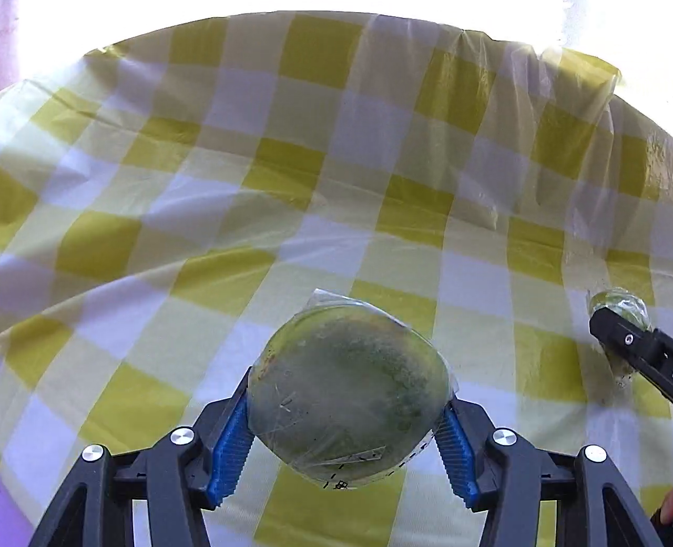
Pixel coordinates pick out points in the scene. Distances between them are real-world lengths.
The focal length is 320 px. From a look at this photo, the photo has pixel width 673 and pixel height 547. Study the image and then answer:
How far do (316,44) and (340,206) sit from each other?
0.137 m

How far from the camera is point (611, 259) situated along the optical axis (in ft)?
0.751

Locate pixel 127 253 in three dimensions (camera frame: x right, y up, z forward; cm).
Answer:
(-14.8, 1.7, 19.6)

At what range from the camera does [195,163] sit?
0.239 m

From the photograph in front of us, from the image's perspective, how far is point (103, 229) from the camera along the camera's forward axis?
0.607 ft

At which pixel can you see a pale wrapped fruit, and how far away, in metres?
(348, 392), 0.083 metres

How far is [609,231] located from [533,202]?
0.088 metres

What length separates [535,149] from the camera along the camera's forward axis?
0.730ft

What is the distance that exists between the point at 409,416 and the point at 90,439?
16.9 cm

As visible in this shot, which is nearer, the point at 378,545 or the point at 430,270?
the point at 378,545

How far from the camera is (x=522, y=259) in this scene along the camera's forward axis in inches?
9.49

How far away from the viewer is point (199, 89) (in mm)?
233

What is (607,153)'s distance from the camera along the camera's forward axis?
19.6cm

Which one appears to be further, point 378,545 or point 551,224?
point 551,224

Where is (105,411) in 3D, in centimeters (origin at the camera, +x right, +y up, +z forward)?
(-13.1, -7.4, 13.5)

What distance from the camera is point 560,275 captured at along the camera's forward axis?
9.13 inches

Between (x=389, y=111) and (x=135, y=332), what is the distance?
0.785 ft

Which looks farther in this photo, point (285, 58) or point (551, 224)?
point (551, 224)
